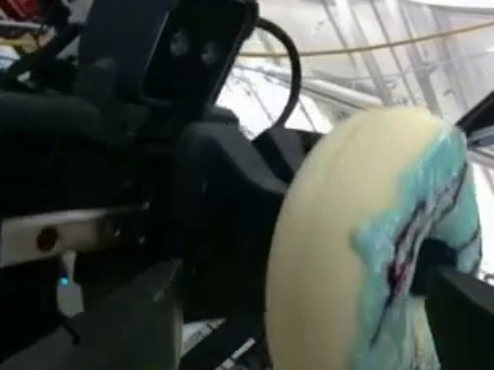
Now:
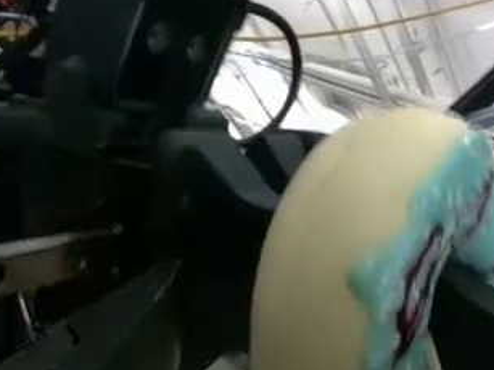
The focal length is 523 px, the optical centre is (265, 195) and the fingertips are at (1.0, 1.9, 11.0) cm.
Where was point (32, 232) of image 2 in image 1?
[76, 205]
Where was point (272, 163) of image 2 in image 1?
[278, 157]
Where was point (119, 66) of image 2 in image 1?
[145, 68]
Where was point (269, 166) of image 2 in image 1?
[275, 160]
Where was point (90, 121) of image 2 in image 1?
[124, 113]
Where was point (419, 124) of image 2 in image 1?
[408, 119]
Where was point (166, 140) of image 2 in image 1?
[190, 130]
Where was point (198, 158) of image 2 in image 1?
[217, 147]
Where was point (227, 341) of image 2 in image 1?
[241, 305]
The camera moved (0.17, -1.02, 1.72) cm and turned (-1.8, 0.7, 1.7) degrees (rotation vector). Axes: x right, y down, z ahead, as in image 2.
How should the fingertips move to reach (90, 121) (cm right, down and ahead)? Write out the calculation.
In image 1: (124, 113)
Lens distortion: small
Without the rotation = (124, 113) rotated by (1.8, -0.7, -1.7) degrees = (114, 100)
Parallax in x = 114 - 90 = 24 px
Pixels from centre = 114 - 265 = -151 px
Depth = (focal length · move right - pixels from centre · move ahead) / parallax = (523 · 0.17 - (-151) · 1.72) / 24 = (88.91 - (-259.72)) / 24 = 348.63 / 24 = 14.5 cm
Right of the camera = (x - centre x) · depth / focal length = (90 - 265) · 14.5 / 523 = -4.9 cm
Down from the camera = (y - centre y) · depth / focal length = (121 - 195) · 14.5 / 523 = -2.1 cm
Offset = (right, down, depth) - fingertips = (-4.9, -2.1, 14.5) - (1.0, 1.9, 11.0) = (-5.9, -4.0, 3.5) cm
Is that point where the fingertips would close? no
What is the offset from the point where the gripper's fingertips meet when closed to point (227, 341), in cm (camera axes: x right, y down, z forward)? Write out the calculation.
In image 1: (241, 305)
Lens distortion: small
Without the rotation = (241, 305) rotated by (1.8, -0.7, -1.7) degrees = (238, 289)
Parallax in y = 289 - 341 = -52 px
Pixels from centre = 289 - 195 = 94 px
Depth = (focal length · move down - pixels from centre · move ahead) / parallax = (523 · (-1.02) - 94 · 1.72) / (-52) = (-533.46 - 161.68) / (-52) = -695.14 / (-52) = 13.4 cm
Right of the camera = (x - centre x) · depth / focal length = (227 - 265) · 13.4 / 523 = -1.0 cm
Down from the camera = (y - centre y) · depth / focal length = (341 - 195) · 13.4 / 523 = 3.7 cm
Offset = (right, down, depth) - fingertips = (-1.0, 3.7, 13.4) - (1.0, 1.9, 11.0) = (-2.0, 1.8, 2.4) cm
Is that point where the fingertips would close? no
